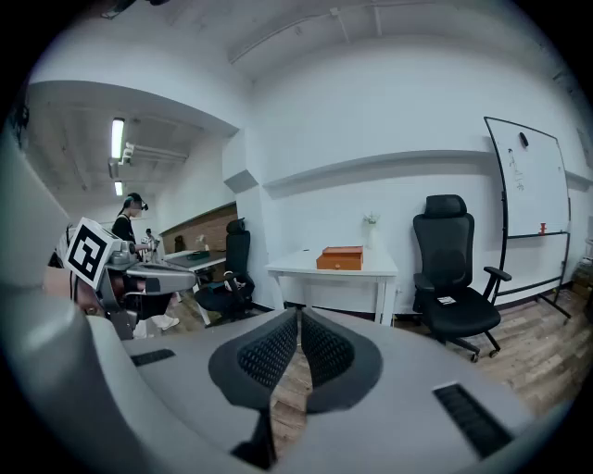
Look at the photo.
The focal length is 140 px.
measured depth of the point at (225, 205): 231 cm
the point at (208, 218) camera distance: 272 cm
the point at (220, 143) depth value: 217 cm
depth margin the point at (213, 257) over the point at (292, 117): 68 cm
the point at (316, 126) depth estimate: 129 cm
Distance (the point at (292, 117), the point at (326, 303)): 235 cm
